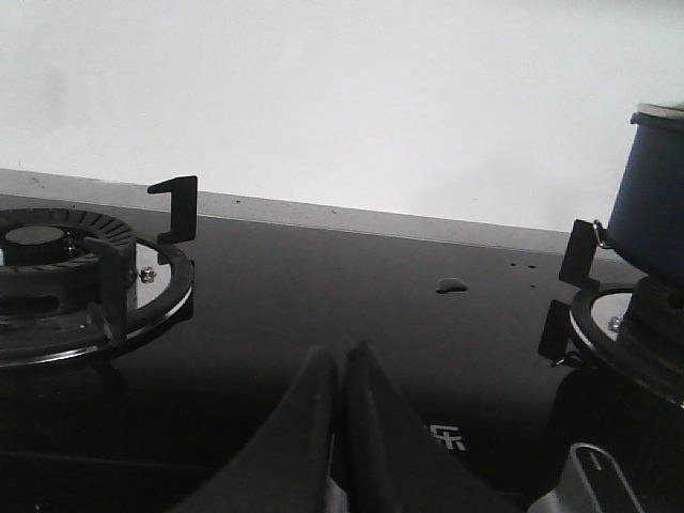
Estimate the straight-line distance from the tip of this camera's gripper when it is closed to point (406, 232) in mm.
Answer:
420

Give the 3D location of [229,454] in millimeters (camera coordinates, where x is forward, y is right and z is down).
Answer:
(225, -48, 93)

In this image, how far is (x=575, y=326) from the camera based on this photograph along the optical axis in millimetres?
360

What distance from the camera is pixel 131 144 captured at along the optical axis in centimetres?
55.1

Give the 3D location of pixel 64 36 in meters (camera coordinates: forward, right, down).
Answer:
(0.512, -0.268, -0.191)

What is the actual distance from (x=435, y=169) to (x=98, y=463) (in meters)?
0.440

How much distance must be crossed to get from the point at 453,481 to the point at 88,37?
0.561 meters

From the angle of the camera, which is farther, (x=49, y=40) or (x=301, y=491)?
(x=49, y=40)

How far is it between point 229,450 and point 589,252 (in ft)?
0.977

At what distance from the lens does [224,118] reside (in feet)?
1.782

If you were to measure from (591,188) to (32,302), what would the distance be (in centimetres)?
53.9

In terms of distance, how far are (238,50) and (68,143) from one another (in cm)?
20.2

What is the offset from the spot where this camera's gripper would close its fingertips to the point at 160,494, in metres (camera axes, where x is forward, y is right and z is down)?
(0.087, -0.069, 0.066)

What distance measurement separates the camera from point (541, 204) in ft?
1.932

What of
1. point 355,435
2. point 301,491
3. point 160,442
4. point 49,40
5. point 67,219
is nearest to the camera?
point 301,491

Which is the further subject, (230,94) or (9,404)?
(230,94)

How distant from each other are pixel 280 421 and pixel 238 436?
0.169 meters

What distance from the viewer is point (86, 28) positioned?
510 millimetres

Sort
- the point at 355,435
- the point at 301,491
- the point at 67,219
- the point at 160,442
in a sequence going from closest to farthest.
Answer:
the point at 301,491 < the point at 355,435 < the point at 160,442 < the point at 67,219

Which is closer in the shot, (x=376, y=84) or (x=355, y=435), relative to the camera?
(x=355, y=435)

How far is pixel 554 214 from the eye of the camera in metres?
0.593

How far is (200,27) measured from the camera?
1.680 feet

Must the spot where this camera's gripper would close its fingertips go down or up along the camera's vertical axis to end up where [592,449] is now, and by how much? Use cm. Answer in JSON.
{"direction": "down", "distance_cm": 4.3}

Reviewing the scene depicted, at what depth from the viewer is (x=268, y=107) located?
54.1 cm

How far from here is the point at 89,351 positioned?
10.96 inches

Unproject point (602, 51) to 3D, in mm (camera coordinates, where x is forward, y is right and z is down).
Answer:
(535, 261, -185)

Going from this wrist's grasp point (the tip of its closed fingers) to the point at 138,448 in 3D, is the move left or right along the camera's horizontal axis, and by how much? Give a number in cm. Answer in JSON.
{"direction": "left", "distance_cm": 8.5}
